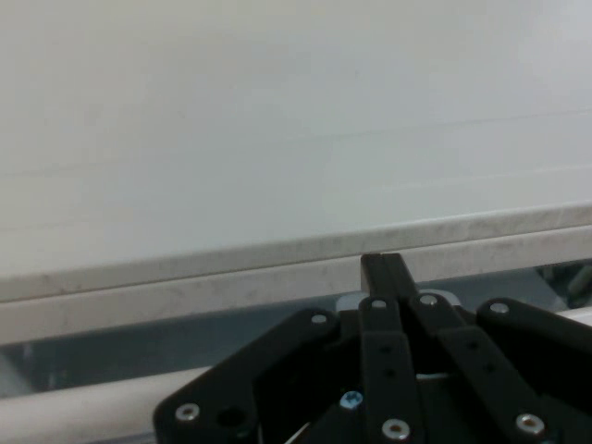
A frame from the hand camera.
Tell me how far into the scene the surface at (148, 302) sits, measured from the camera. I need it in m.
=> ~0.237 meters
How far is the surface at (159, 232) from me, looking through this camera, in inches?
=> ~9.1 inches
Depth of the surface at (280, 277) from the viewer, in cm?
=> ~24.4 centimeters
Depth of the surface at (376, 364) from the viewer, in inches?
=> ~4.4 inches
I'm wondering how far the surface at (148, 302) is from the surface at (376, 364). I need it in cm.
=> ~14.7 centimeters
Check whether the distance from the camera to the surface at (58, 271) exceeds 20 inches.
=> no
